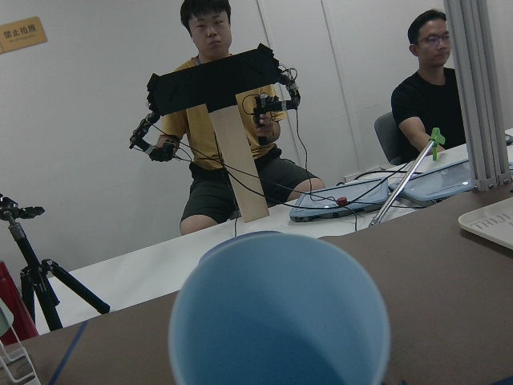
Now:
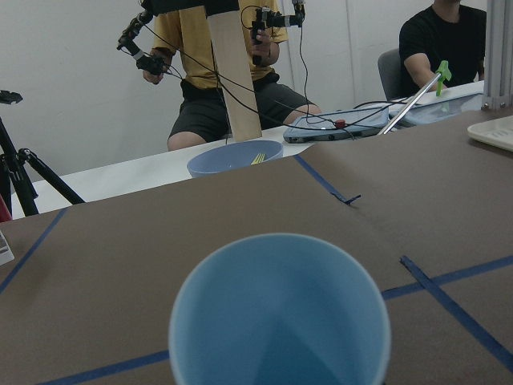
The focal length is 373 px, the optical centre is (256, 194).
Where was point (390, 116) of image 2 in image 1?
[390, 189]
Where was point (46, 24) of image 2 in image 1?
[63, 119]
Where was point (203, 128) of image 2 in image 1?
[213, 209]
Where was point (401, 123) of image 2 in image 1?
[401, 196]
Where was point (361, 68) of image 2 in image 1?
[360, 130]
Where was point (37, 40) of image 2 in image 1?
[55, 134]
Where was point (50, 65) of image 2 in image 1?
[67, 155]
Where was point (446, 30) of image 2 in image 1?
[435, 94]
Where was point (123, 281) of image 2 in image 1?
out of view
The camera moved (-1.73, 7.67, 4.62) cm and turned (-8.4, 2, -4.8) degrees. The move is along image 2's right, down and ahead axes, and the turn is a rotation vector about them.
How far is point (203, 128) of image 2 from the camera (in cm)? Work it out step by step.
In image 1: (213, 209)
Lens distortion: small
Without the rotation = (213, 209) rotated by (8.4, -2, 4.8) degrees = (201, 150)
Shift in y = 150 − 128 = 22 px
Pixels from centre = 150 − 194 = -44 px
Depth = (focal length × move down − pixels from centre × move ahead) / shift = (373 × 7.67 − (-44) × 4.62) / 22 = (2860.91 − (-203.28)) / 22 = 3064.19 / 22 = 139.3 cm
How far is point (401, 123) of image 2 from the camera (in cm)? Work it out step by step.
In image 1: (401, 196)
Lens distortion: small
Without the rotation = (401, 196) rotated by (8.4, -2, 4.8) degrees = (389, 153)
Shift in y = 153 − 123 = 30 px
Pixels from centre = 153 − 194 = -41 px
Depth = (focal length × move down − pixels from centre × move ahead) / shift = (373 × 7.67 − (-41) × 4.62) / 30 = (2860.91 − (-189.42)) / 30 = 3050.33 / 30 = 101.7 cm
